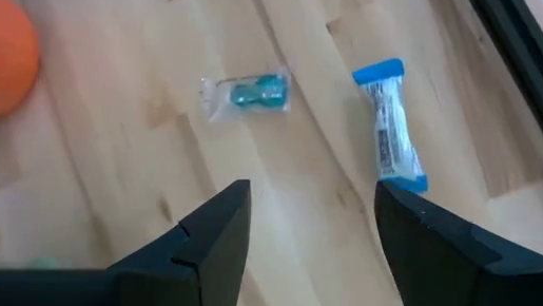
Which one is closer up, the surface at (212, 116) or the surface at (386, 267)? The surface at (386, 267).
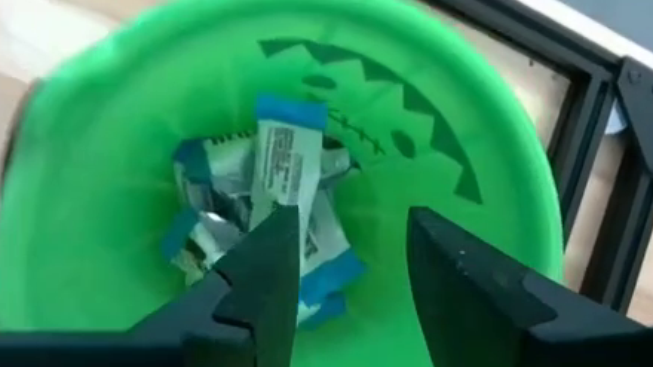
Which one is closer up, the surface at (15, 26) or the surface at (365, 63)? The surface at (365, 63).
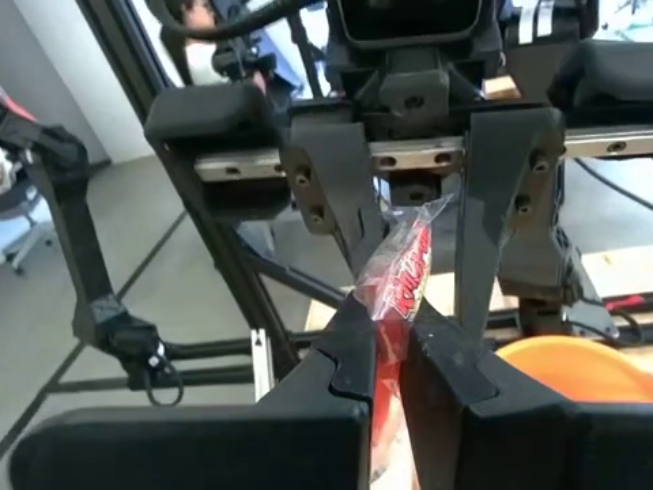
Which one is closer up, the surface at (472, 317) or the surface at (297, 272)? The surface at (472, 317).
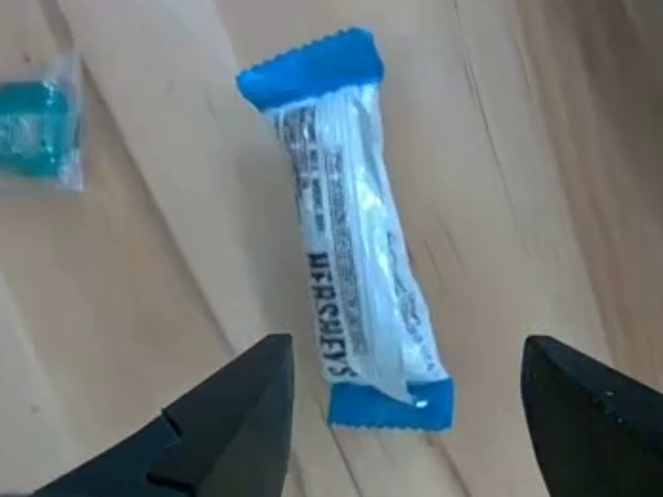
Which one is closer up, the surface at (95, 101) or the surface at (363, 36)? The surface at (363, 36).
